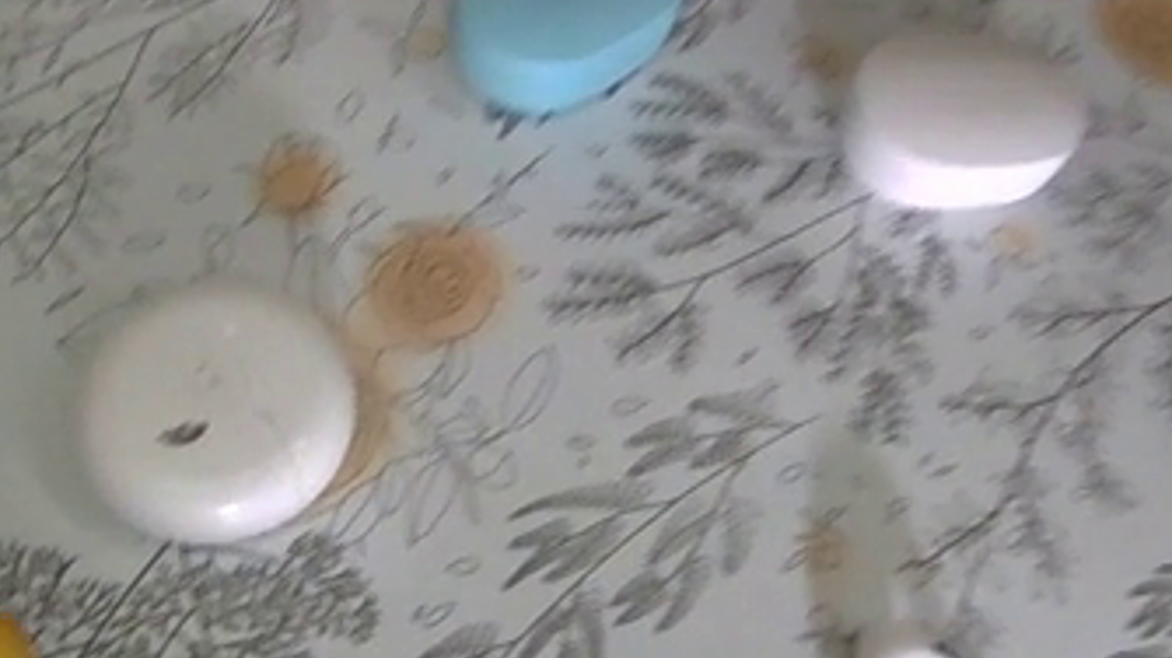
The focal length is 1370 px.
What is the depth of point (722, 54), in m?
0.346
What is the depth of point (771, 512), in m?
0.280
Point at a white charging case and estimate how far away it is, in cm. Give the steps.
Position in the image: (960, 120)
Opposite edges: (965, 36), (965, 208)
Size in the image = 208 - 36 = 172 px
Physical size ≈ 4.2 cm
Distance = focal length * physical size / size in the image = 1370 * 4.2 / 172 = 33.5 cm
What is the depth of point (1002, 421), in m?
0.305
